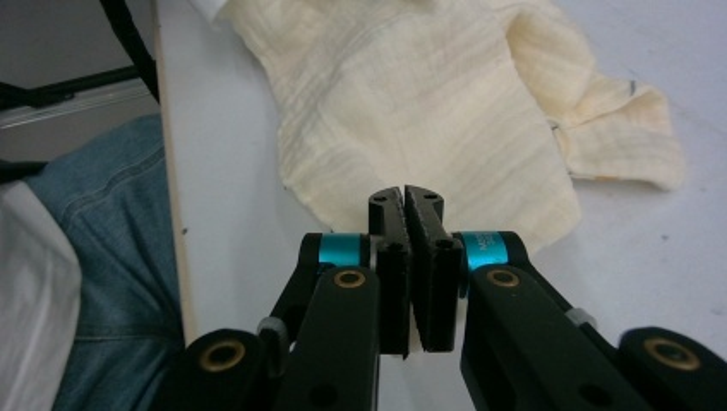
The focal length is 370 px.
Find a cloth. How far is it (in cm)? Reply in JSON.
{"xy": [412, 95], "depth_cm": 16.5}
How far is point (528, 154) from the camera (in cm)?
15.6
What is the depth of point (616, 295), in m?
0.145
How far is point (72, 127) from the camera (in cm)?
113.2
